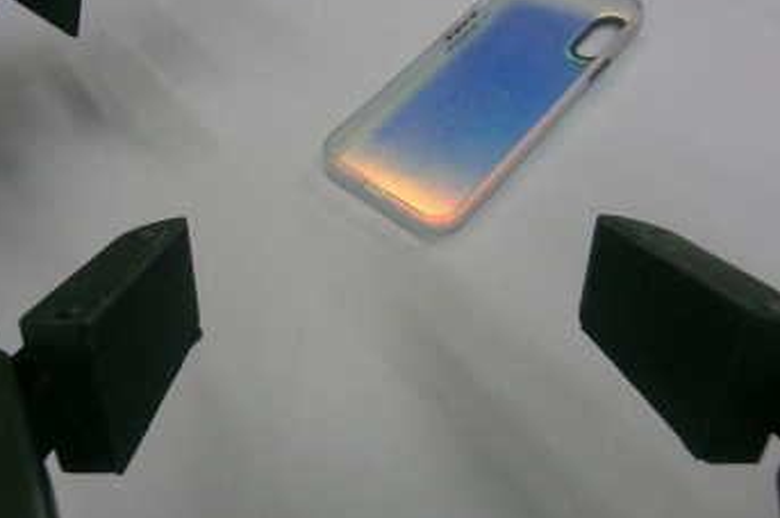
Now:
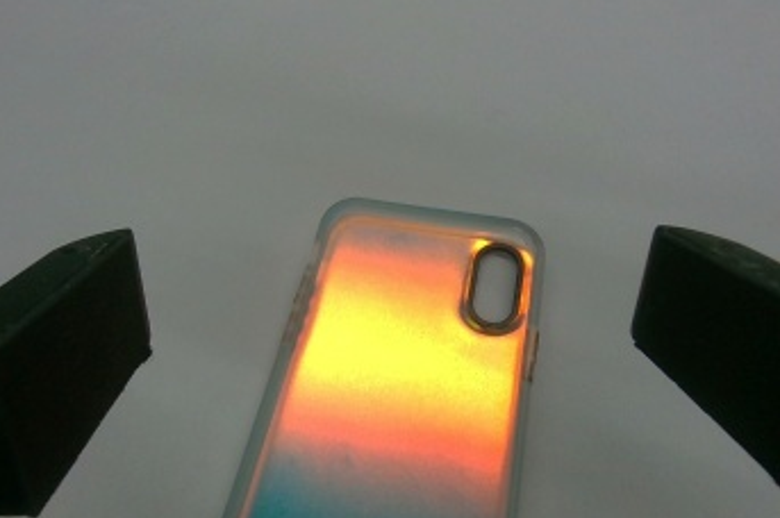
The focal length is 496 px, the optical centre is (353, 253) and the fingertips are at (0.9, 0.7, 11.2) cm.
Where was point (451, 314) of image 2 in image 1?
[560, 50]
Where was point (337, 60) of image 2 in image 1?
out of view
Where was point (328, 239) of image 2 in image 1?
out of view
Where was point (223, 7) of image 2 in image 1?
out of view
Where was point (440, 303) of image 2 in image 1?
[556, 42]
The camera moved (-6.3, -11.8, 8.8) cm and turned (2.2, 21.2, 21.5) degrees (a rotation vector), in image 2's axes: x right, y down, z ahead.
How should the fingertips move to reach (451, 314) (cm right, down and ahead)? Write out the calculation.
Same point in image 1: (560, 50)
Lens distortion: small
Corrected for the turn = (560, 50) rotated by (-2.2, -21.2, -21.5) degrees = (291, 57)
Shift in y = 57 - 314 = -257 px
Pixels from centre = 57 - 253 = -196 px
Depth = (focal length · move down - pixels from centre · move ahead) / shift = (496 · (-11.8) - (-196) · 8.8) / (-257) = (-5852.8 - (-1724.8)) / (-257) = -4128 / (-257) = 16.1 cm
Right of the camera = (x - centre x) · depth / focal length = (451 - 353) · 16.1 / 496 = 3.2 cm
Down from the camera = (y - centre y) · depth / focal length = (314 - 253) · 16.1 / 496 = 2.0 cm
Offset = (right, down, depth) - fingertips = (3.2, 2.0, 16.1) - (0.9, 0.7, 11.2) = (2.3, 1.3, 4.9) cm
If I closed now, would that point be between the fingertips? no
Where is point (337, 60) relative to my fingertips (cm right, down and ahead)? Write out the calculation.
Same point in image 1: out of view, so can't triangulate
Depth by eye ≈ 22.3 cm
Right of the camera = (x - centre x) · depth / focal length = (337 - 353) · 22.3 / 496 = -0.7 cm
Down from the camera = (y - centre y) · depth / focal length = (60 - 253) · 22.3 / 496 = -8.7 cm
Offset = (right, down, depth) - fingertips = (-0.7, -8.7, 22.3) - (0.9, 0.7, 11.2) = (-1.6, -9.4, 11.1) cm
If I closed now, would that point be between the fingertips? no
